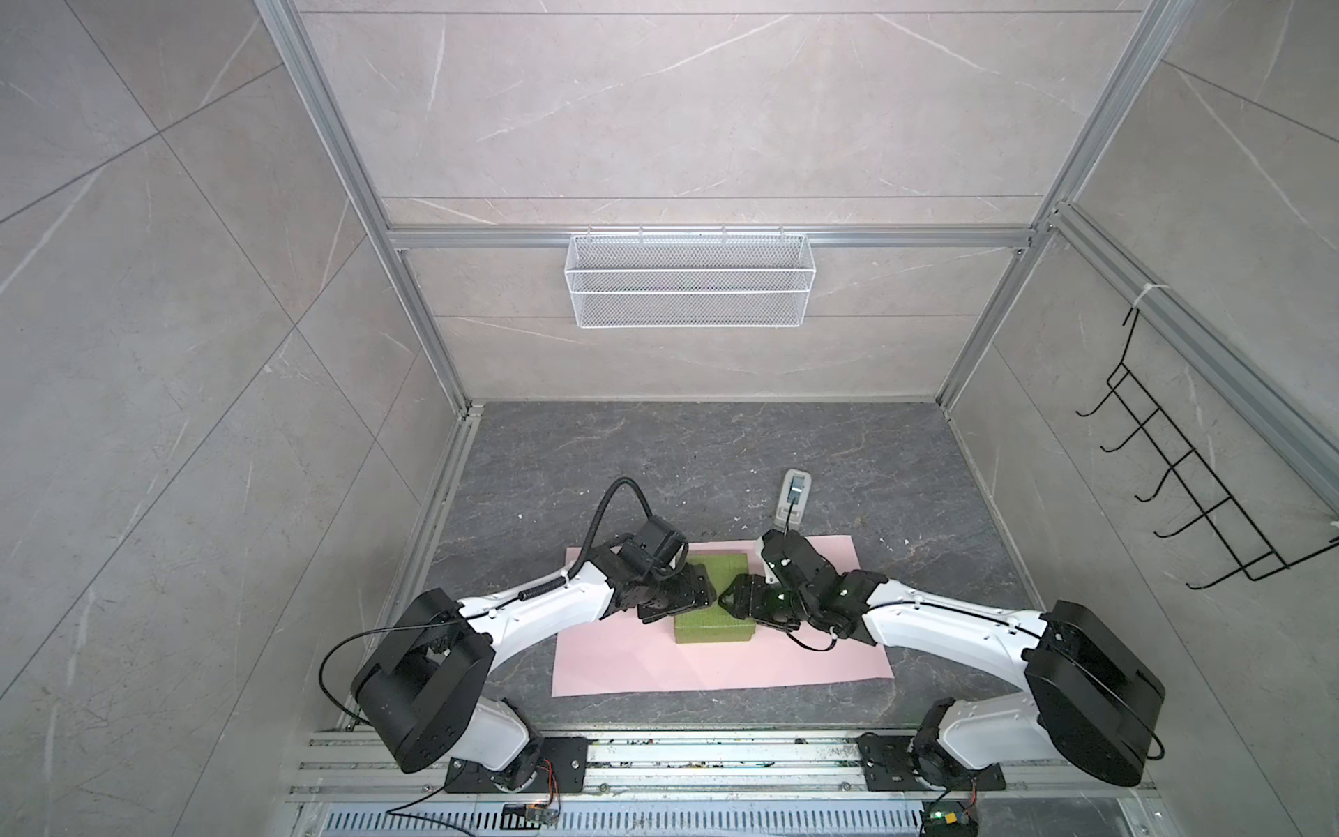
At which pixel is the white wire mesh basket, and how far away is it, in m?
(618, 287), 0.955 m
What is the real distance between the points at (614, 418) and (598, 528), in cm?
56.7
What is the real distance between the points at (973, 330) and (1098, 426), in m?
0.351
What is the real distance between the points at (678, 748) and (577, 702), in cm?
17.3
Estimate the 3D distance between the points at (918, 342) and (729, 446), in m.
0.479
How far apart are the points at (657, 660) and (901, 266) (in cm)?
86.6
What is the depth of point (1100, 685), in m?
0.420
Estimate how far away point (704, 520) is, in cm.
102.4
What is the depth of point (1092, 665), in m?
0.479
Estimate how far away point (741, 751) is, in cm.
76.7
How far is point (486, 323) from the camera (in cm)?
109.4
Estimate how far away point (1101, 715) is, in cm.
42.3
